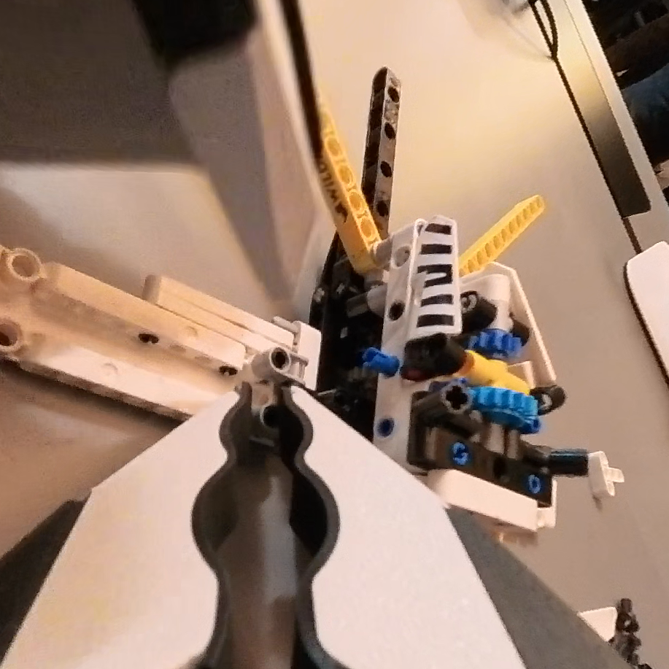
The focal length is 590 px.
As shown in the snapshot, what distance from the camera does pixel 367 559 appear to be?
0.081 metres

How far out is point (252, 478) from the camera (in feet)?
0.513

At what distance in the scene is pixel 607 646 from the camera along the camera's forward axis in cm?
7.0

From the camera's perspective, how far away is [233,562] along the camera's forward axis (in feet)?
0.461

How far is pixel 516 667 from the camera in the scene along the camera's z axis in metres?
0.066

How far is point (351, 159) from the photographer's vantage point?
261 mm

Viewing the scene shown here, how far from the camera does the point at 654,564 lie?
32.8cm

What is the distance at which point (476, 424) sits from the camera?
0.142 m
